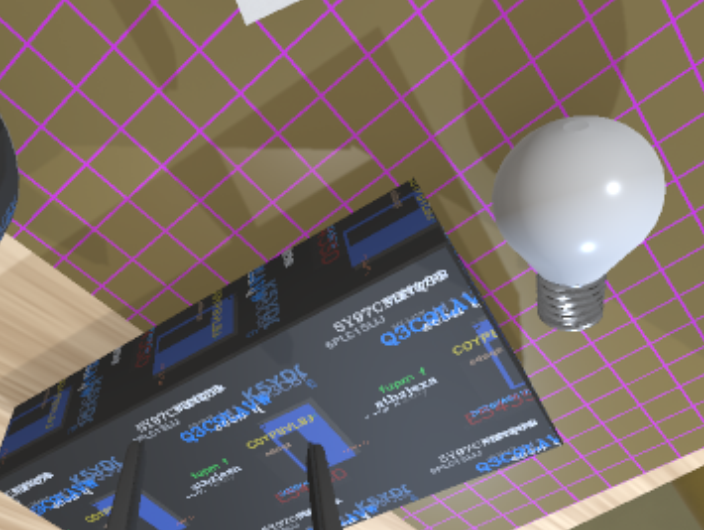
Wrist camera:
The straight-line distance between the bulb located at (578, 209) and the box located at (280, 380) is 8.2 cm.
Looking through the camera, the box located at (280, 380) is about 16.6 cm away.
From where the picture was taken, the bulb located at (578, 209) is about 14.7 cm away.
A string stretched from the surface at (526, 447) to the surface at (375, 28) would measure 12.9 cm.
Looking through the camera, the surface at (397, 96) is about 16.1 cm away.
